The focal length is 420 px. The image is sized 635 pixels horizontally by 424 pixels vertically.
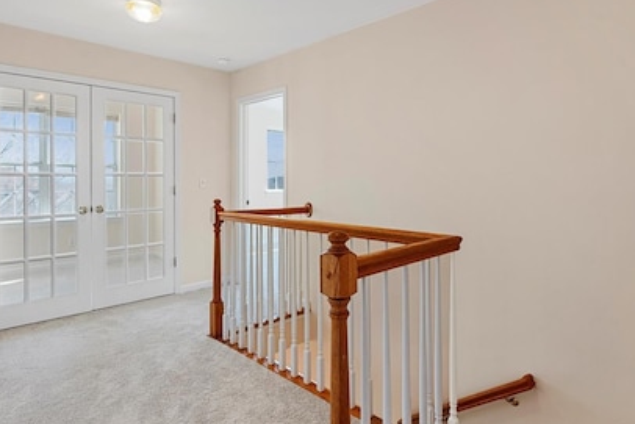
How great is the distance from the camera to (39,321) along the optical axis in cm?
362

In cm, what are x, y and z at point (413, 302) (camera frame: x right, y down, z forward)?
(67, 62, 304)

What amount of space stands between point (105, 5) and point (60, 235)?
78.5 inches

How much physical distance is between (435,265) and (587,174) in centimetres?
107

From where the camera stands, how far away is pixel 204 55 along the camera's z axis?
161 inches

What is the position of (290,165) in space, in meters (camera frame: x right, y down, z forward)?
(-0.27, -0.47, 4.10)

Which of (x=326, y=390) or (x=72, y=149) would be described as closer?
(x=326, y=390)

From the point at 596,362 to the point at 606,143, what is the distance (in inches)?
44.0

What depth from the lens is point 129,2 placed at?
106 inches

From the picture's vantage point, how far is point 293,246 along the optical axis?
109 inches

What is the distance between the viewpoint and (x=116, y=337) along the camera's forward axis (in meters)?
3.30

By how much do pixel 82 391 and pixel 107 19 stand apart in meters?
2.60

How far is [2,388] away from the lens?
2.50 metres

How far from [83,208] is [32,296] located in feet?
2.67

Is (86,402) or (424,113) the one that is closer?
(86,402)

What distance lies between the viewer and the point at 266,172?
705cm

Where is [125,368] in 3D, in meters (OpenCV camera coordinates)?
(-1.22, 0.98, 2.77)

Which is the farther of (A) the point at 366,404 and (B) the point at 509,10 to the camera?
(B) the point at 509,10

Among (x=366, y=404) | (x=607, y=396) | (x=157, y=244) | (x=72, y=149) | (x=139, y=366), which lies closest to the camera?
(x=366, y=404)

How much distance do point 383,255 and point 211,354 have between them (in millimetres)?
1969

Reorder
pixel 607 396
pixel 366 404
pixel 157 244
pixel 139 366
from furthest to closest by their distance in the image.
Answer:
pixel 157 244
pixel 139 366
pixel 607 396
pixel 366 404

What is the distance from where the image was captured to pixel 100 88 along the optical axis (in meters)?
3.80

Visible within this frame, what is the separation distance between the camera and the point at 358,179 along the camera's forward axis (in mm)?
3456
